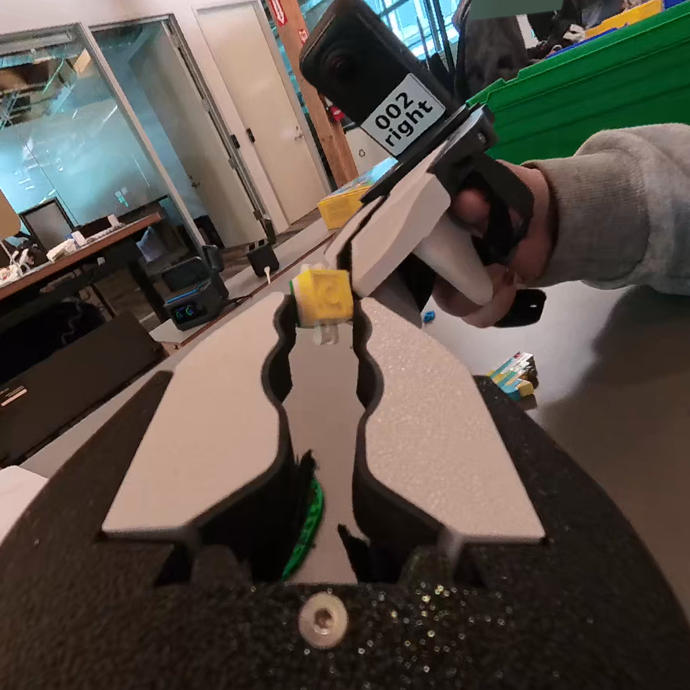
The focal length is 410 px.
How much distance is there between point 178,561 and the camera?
6.1cm

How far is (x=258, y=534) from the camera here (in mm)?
73

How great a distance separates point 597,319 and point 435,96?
0.609 ft

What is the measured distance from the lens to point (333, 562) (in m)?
0.211

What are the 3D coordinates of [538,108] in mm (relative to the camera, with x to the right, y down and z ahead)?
(273, -341, 604)

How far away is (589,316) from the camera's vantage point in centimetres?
30.4

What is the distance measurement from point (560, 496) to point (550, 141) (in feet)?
2.283

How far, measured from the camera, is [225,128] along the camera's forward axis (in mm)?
4381

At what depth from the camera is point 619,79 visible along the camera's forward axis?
547mm

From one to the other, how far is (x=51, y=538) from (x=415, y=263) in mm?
177

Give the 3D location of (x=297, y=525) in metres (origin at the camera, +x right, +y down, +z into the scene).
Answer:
(-0.028, 0.099, 0.231)

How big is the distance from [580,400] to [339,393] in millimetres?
165

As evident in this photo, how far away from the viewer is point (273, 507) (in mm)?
72

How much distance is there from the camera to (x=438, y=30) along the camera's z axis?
3.240 meters

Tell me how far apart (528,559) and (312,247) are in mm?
759

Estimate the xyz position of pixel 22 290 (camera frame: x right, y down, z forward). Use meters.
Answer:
(-1.234, -0.207, 1.488)

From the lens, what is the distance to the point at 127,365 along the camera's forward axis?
61.5cm
